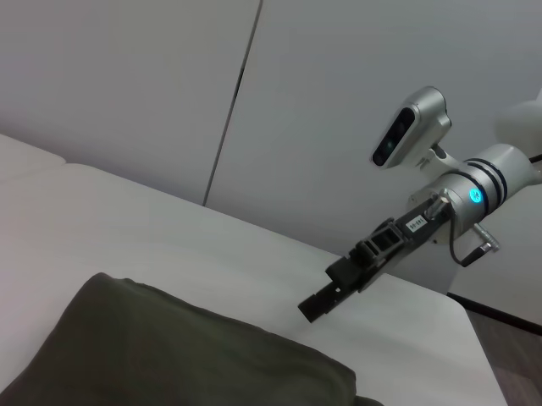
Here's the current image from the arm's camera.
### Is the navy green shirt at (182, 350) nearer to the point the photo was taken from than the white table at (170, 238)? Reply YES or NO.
YES.

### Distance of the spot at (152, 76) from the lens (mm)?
763 millimetres.

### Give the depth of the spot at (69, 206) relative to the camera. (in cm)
60.7 centimetres.

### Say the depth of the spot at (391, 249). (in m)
0.412 metres.

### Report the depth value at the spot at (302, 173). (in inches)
30.1 inches.

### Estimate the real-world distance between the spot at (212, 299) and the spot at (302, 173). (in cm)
31.8 centimetres.

